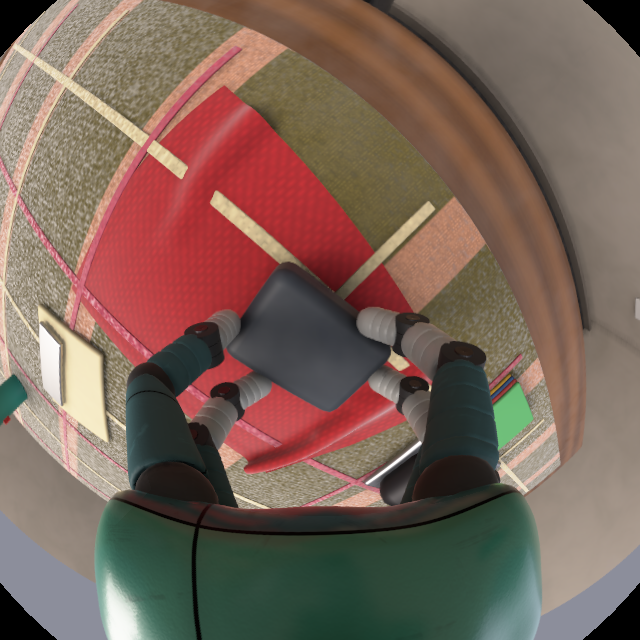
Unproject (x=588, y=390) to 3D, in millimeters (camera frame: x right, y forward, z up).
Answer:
(1740, 887, -457)

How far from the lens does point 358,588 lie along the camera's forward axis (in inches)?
0.62

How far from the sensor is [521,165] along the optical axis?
0.420 feet

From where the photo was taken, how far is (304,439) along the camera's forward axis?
0.693ft

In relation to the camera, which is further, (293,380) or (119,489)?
(119,489)

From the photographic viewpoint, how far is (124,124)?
0.341 feet

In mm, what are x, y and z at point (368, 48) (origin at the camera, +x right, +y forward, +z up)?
(34, 97, 190)

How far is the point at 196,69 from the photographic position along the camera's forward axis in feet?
0.314

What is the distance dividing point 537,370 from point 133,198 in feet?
1.376

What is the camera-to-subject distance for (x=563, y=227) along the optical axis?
824 millimetres

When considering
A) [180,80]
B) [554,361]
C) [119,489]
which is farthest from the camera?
[119,489]

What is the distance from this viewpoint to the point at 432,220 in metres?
0.148

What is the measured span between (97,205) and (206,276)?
0.401 feet

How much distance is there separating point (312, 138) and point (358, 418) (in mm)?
207

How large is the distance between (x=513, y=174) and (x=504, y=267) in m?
0.079

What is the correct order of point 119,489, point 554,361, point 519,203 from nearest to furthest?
point 519,203
point 554,361
point 119,489

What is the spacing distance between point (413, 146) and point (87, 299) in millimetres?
289

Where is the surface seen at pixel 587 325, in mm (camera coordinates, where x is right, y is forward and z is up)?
(1949, 1061, -40)

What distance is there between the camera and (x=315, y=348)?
0.417 ft

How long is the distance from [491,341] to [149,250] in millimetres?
288

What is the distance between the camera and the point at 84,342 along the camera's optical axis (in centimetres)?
16.9

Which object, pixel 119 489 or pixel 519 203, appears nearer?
pixel 519 203

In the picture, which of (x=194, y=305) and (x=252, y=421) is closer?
(x=194, y=305)
